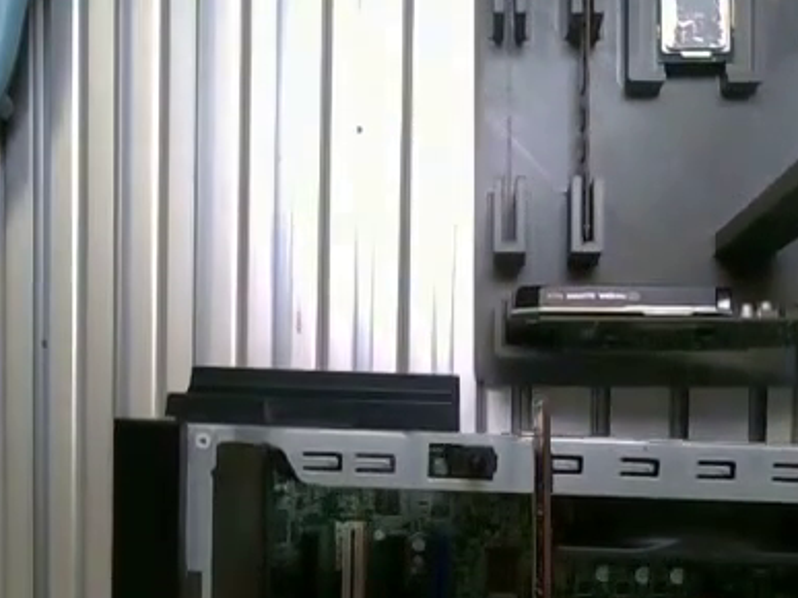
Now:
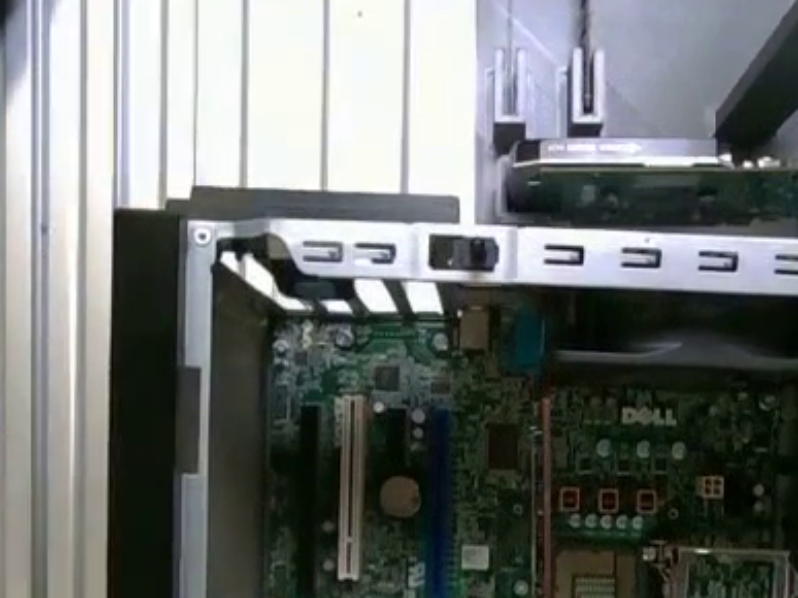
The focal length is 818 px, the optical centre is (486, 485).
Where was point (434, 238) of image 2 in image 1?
[433, 447]
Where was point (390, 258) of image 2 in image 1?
[390, 468]
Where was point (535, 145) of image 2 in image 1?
[534, 291]
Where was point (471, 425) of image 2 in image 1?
[470, 549]
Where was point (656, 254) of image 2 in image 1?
[654, 463]
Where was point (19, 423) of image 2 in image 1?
[20, 542]
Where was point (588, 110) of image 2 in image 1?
[587, 239]
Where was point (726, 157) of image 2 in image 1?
[725, 304]
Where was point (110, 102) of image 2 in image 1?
[110, 223]
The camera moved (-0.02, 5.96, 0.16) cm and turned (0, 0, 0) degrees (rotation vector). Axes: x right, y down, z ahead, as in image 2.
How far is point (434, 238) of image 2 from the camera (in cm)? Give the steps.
In image 1: (433, 447)
Lens distortion: small
With the camera's turn undone = (433, 447) rotated by (0, 0, 0) degrees = (433, 447)
Shift in y = 447 − 238 = 209 px
Pixels from centre = 447 − 485 = -38 px
Depth = (focal length × move down − pixels from centre × move ahead) / shift = (818 × 5.96 − (-38) × 0.16) / 209 = (4875.28 − (-6.08)) / 209 = 4881.36 / 209 = 23.4 cm
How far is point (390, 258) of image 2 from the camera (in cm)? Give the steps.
In image 1: (390, 468)
Lens distortion: small
With the camera's turn undone = (390, 468) rotated by (0, 0, 0) degrees = (390, 468)
Shift in y = 468 − 258 = 210 px
Pixels from centre = 468 − 485 = -17 px
Depth = (focal length × move down − pixels from centre × move ahead) / shift = (818 × 5.96 − (-17) × 0.16) / 210 = (4875.28 − (-2.72)) / 210 = 4878 / 210 = 23.2 cm
